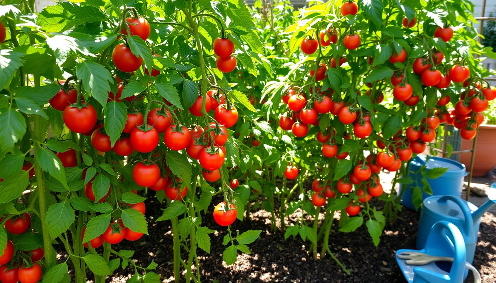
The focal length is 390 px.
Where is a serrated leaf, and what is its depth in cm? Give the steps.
Pixel: (115, 120)
Edge pixels: (112, 146), (116, 101)
Apparent span = √((116 − 112)² + (146 − 101)²) = 45 px
Actual span ≈ 8.0 cm
Depth = focal length × actual span / apparent span = 390 × 8.0 / 45 = 69.3 cm
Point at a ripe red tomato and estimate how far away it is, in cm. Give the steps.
Pixel: (80, 118)
Edge pixels: (63, 118), (96, 117)
Apparent span = √((96 − 63)² + (118 − 117)²) = 33 px
Actual span ≈ 6.0 cm
Depth = focal length × actual span / apparent span = 390 × 6.0 / 33 = 70.9 cm
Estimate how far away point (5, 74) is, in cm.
60.7
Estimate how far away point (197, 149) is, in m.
0.79
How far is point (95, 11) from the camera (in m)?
0.77
